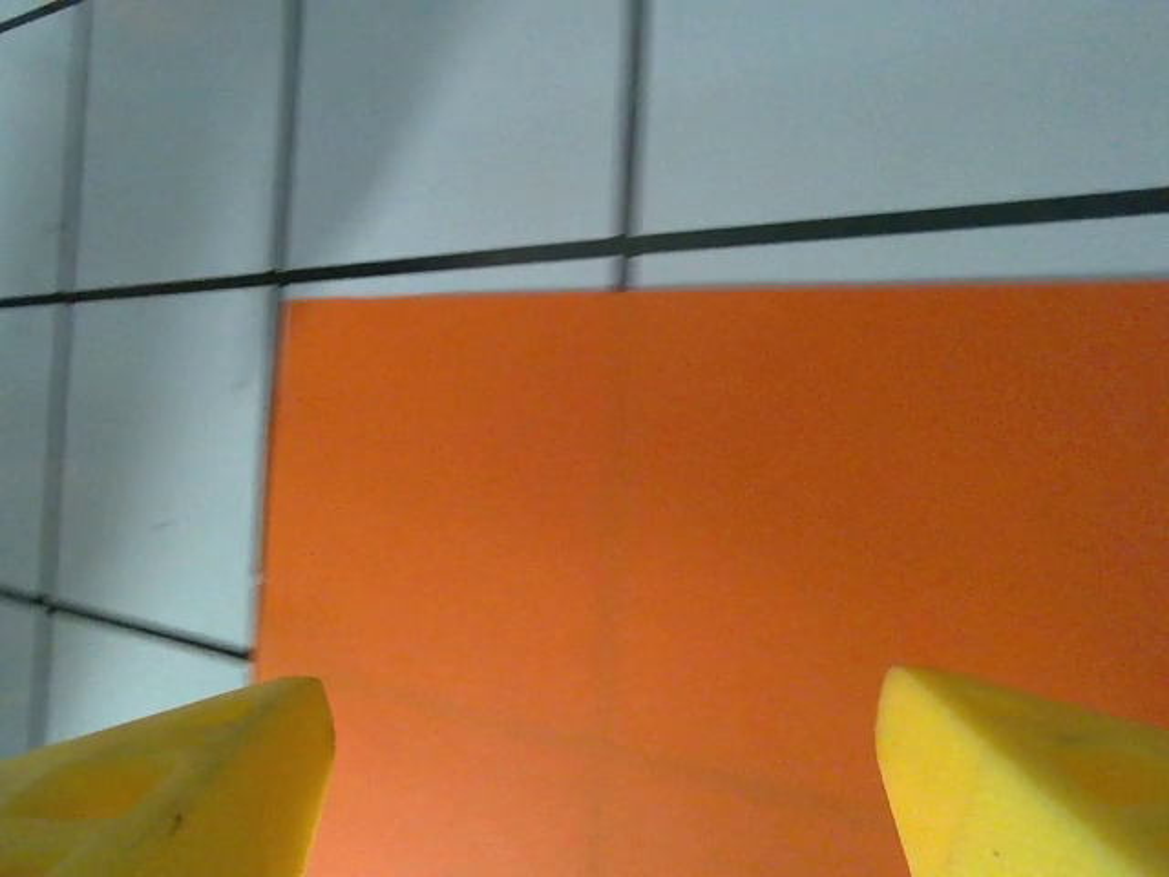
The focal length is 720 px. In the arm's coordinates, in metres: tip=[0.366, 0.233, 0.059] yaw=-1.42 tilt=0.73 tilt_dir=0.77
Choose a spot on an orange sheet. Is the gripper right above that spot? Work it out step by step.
Orange sheet: at (610, 549)
Spot straight below the gripper: (712, 653)
Offset right in the picture ≈ -0.019 m
Offset up in the picture ≈ 0.019 m
Picture right, in the arm's axes = (cos(yaw), sin(yaw)) = (cos(-1.42), sin(-1.42)) = (0.150, -0.989)
Picture up, in the arm's axes = (-sin(yaw), cos(yaw)) = (0.989, 0.150)
Move = offset right × picture right + offset up × picture up = -0.019 × (0.150, -0.989) + 0.019 × (0.989, 0.150) = (0.016, 0.022) m
Target = tip + move = (0.366, 0.233) + (0.016, 0.022) = (0.382, 0.255) m
Length of the move = √(0.016² + 0.022²) = 0.027 m
Lined up (within 0.02 m)? 0.027 ≥ 0.02, so no
